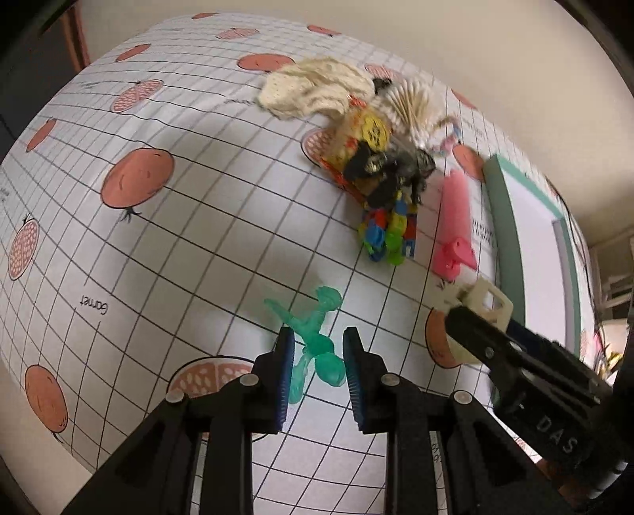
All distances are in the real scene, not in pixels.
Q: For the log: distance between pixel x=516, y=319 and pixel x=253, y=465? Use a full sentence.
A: The distance of pixel x=516, y=319 from pixel x=253, y=465 is about 27 cm.
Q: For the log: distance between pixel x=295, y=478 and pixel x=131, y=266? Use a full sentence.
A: The distance of pixel x=295, y=478 from pixel x=131, y=266 is about 20 cm.
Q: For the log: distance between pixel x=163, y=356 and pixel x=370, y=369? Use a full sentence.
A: The distance of pixel x=163, y=356 from pixel x=370, y=369 is about 14 cm.
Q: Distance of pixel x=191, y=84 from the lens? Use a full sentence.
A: The distance from the camera to pixel x=191, y=84 is 20 cm.
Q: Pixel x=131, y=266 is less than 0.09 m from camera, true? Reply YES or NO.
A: NO
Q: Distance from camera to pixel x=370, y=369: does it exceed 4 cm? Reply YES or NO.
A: YES
